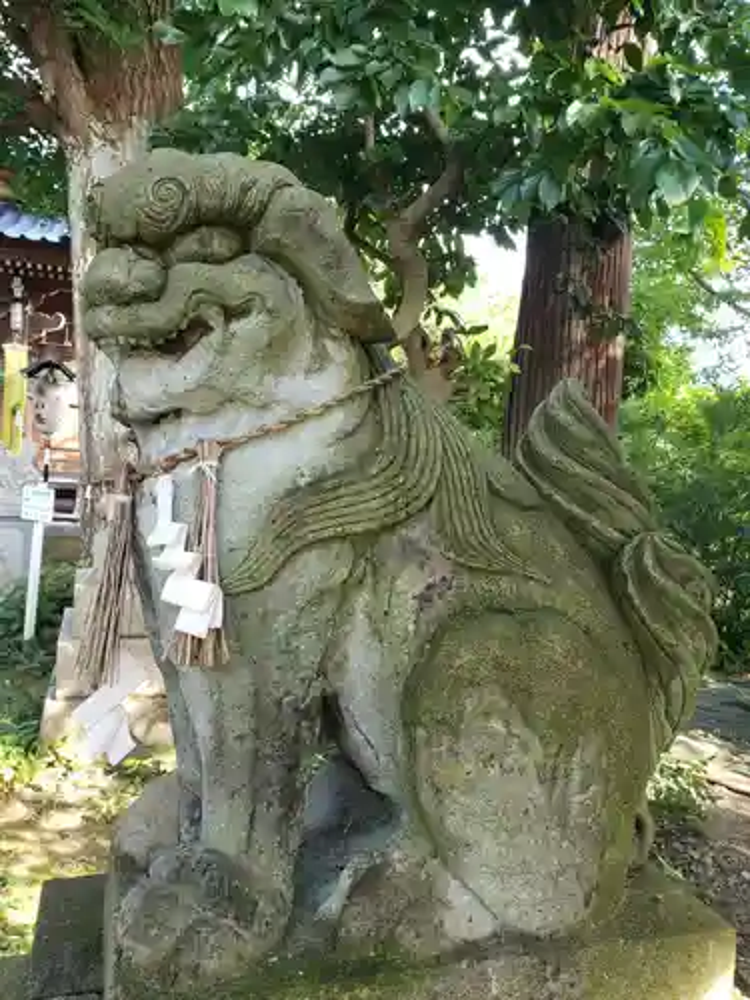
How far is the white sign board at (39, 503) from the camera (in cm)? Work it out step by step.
Opposite edges: (41, 482), (41, 523)
Physical size ~ 25.0 cm
Apparent size = 523 - 482 = 41 px
Focal length ~ 900 px
Distance from the camera = focal length * physical size / apparent size = 900 * 25.0 / 41 = 548.8 cm
